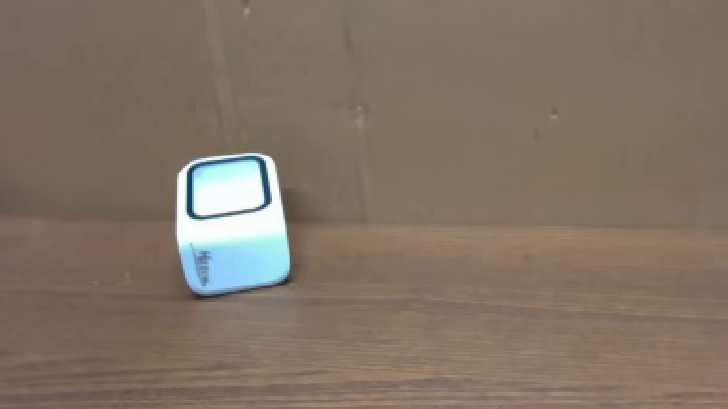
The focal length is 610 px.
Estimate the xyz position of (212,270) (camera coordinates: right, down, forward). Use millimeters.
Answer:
(-127, 57, 534)

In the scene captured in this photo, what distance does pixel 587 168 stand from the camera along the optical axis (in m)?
0.583

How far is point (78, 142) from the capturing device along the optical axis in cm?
73.4

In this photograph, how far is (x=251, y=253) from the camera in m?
0.535

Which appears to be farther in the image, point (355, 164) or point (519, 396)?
point (355, 164)

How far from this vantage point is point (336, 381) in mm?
414

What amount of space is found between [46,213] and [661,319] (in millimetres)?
704

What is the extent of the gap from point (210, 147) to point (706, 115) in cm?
50.3

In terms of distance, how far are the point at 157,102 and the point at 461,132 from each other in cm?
32.7

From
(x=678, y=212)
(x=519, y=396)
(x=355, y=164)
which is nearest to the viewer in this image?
(x=519, y=396)

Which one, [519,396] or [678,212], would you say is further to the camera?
[678,212]

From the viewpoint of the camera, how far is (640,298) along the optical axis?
469 mm

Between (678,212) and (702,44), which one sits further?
(678,212)

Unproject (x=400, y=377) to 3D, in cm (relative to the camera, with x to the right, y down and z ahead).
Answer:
(2.6, 11.8, 41.0)

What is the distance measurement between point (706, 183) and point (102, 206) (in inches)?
26.23

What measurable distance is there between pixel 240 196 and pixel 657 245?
0.388 meters

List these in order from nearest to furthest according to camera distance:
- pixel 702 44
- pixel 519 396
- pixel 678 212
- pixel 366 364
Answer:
pixel 519 396, pixel 366 364, pixel 702 44, pixel 678 212

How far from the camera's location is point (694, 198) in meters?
0.563

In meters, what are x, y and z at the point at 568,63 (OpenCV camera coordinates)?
(0.189, -0.130, 0.552)

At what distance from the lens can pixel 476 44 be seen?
570 millimetres

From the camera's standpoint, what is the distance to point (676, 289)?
0.475 m

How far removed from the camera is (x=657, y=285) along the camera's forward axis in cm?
48.4

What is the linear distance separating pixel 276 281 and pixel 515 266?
214mm
